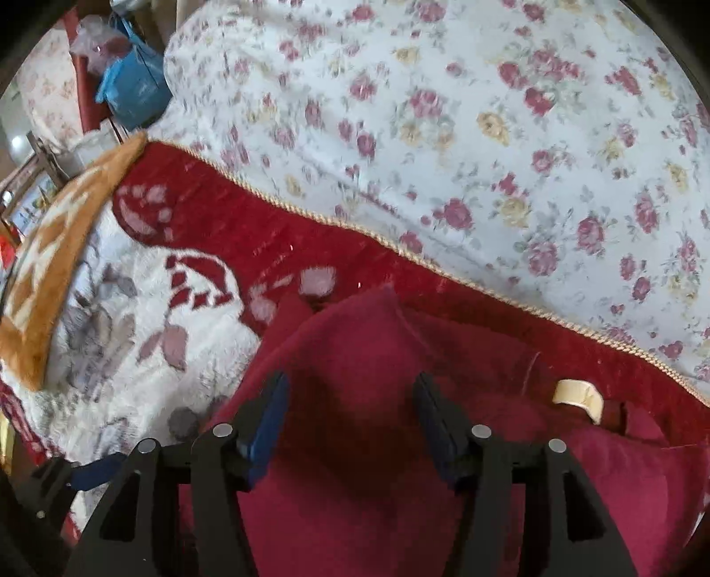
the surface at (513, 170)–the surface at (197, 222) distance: 315 mm
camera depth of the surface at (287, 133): 237 mm
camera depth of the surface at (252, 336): 178 mm
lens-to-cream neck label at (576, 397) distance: 125 mm
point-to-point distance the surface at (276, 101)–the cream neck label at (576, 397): 377 mm
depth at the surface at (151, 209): 242 mm
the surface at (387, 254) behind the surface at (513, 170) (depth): 86 mm
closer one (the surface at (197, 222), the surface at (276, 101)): the surface at (276, 101)
